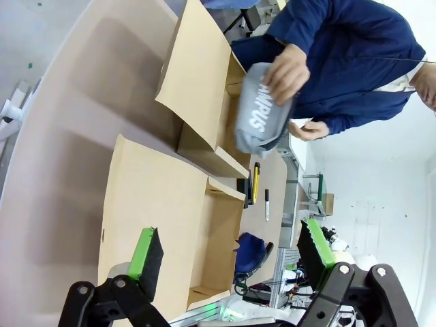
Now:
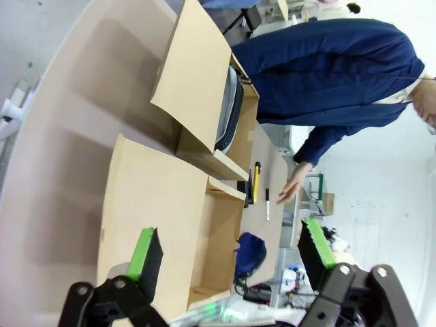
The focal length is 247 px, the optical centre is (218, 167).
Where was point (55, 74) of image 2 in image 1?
[55, 75]
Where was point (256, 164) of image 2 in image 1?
[255, 165]
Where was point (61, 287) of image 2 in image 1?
[61, 288]
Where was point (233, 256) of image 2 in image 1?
[232, 256]
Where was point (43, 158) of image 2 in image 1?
[43, 158]
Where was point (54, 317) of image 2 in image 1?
[54, 318]
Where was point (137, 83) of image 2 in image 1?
[137, 83]
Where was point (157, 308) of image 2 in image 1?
[157, 307]
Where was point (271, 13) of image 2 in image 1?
[271, 14]
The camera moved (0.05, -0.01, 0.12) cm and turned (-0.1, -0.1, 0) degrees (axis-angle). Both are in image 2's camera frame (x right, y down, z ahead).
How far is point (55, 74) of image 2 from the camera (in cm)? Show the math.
Match in image 1: (55, 75)
Lens distortion: too large to triangulate
Estimated depth ~ 25.4 cm
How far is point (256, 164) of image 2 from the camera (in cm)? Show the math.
Match in image 1: (255, 165)
Lens distortion: small
Corrected for the turn = (255, 165) rotated by (0.1, 0.1, 0) degrees = (255, 165)
Shift in x = 255 - 256 = -1 px, too small to triangulate
Estimated depth ~ 86.4 cm
